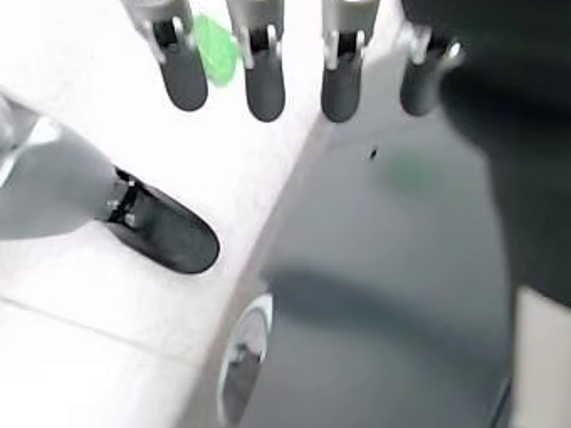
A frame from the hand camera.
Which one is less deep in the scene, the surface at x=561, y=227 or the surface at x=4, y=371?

The surface at x=561, y=227 sits closer.

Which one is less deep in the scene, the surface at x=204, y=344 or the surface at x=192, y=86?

The surface at x=192, y=86 sits closer.

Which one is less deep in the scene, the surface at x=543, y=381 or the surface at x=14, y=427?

The surface at x=543, y=381 sits closer.

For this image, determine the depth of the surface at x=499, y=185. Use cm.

About 6.6 cm from the camera.

